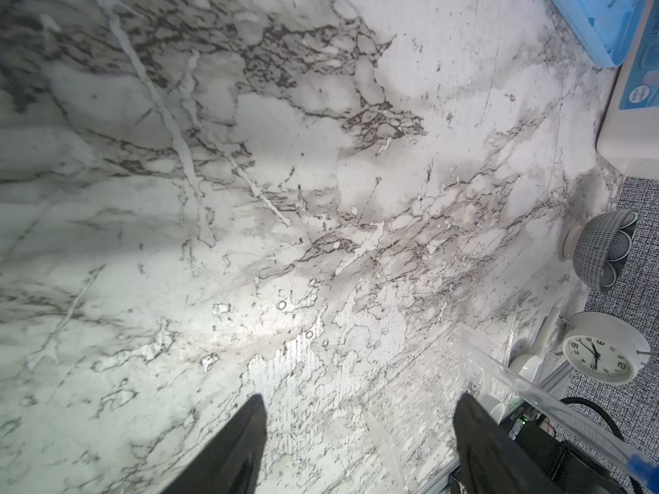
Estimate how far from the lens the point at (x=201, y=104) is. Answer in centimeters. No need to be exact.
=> 13 centimeters.
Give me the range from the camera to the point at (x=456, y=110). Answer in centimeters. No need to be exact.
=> 20 centimeters.
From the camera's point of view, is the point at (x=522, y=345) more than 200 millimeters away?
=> Yes.
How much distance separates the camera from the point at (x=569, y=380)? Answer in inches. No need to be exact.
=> 24 inches.
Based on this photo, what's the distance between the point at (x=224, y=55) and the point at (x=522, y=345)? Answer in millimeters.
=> 478 millimeters.
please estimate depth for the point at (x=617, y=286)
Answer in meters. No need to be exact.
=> 0.53 meters.
